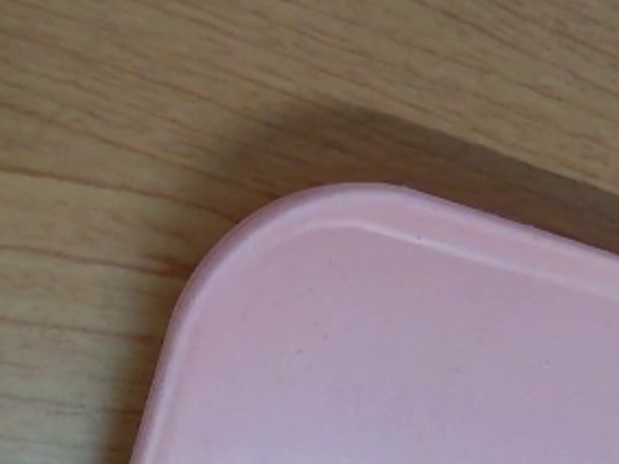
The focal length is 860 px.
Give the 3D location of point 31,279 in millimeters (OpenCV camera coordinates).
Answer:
(-47, 8, 145)

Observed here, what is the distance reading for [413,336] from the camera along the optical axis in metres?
0.171

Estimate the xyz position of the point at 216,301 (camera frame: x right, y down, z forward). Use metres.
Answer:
(-0.017, 0.013, 0.154)

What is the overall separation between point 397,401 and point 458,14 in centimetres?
7.6

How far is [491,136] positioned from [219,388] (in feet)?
0.236

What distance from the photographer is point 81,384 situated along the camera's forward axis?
6.00 inches

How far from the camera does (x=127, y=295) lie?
0.152m

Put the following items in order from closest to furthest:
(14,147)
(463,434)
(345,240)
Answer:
1. (14,147)
2. (345,240)
3. (463,434)

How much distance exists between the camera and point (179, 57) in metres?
0.146

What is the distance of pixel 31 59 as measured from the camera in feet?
0.452

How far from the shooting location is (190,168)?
0.150 meters

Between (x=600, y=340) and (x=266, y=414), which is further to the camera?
(x=600, y=340)

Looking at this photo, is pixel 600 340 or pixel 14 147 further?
pixel 600 340

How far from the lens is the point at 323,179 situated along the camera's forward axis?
0.523 feet

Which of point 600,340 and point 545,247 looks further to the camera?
point 600,340

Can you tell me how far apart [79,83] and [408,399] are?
88 millimetres

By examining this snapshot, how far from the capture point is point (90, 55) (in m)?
0.141

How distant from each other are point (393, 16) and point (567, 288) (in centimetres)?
6.8

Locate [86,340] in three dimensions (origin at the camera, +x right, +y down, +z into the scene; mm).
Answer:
(-40, 19, 151)

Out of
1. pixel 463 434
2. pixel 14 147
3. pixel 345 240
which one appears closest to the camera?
pixel 14 147

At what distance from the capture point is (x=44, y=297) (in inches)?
5.77

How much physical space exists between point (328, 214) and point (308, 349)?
0.095 ft
